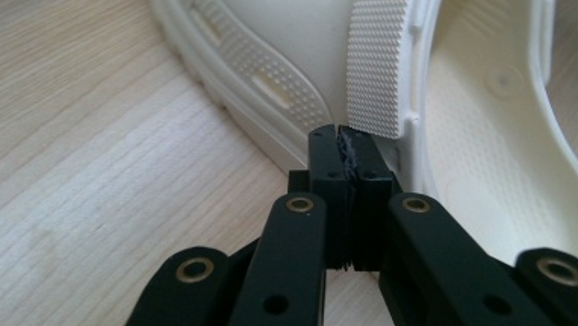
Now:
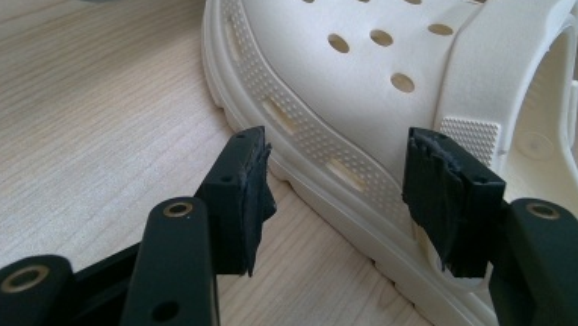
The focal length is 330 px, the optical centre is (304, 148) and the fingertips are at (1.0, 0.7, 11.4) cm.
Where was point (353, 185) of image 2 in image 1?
[278, 101]
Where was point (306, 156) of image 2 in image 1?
[234, 71]
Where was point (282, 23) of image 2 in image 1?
out of view
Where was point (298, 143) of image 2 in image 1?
[225, 54]
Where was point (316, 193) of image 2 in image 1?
[250, 118]
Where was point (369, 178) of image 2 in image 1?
[291, 88]
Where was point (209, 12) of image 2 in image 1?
out of view
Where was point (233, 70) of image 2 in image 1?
out of view
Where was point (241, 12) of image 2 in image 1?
out of view
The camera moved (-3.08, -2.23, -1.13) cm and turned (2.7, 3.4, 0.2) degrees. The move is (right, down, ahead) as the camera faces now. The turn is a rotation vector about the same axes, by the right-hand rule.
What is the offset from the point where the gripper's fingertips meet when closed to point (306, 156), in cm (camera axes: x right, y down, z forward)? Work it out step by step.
Same point in image 1: (234, 71)
Lens distortion: small
Without the rotation = (234, 71) rotated by (-2.7, -3.4, -0.2) degrees = (214, 87)
Parallax in x = 214 - 306 = -92 px
Pixels from centre = 214 - 304 = -90 px
Depth = (focal length * move right - pixels from centre * move ahead) / parallax = (330 * (-3.08) - (-90) * (-1.13)) / (-92) = (-1016.4 - 101.7) / (-92) = -1118.1 / (-92) = 12.2 cm
Right of the camera = (x - centre x) * depth / focal length = (306 - 304) * 12.2 / 330 = 0.1 cm
Down from the camera = (y - centre y) * depth / focal length = (156 - 148) * 12.2 / 330 = 0.3 cm
Offset = (right, down, depth) - fingertips = (0.1, 0.3, 12.2) - (1.0, 0.7, 11.4) = (-0.9, -0.4, 0.8) cm
Between the fingers? maybe
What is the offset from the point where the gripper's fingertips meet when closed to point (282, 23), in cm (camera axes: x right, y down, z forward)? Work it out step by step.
Same point in image 1: out of view, so can't triangulate
Depth by eye: about 12.3 cm
Right of the camera = (x - centre x) * depth / focal length = (282 - 304) * 12.3 / 330 = -0.8 cm
Down from the camera = (y - centre y) * depth / focal length = (23 - 148) * 12.3 / 330 = -4.7 cm
Offset = (right, down, depth) - fingertips = (-0.8, -4.7, 12.3) - (1.0, 0.7, 11.4) = (-1.8, -5.4, 0.9) cm
Between the fingers? no
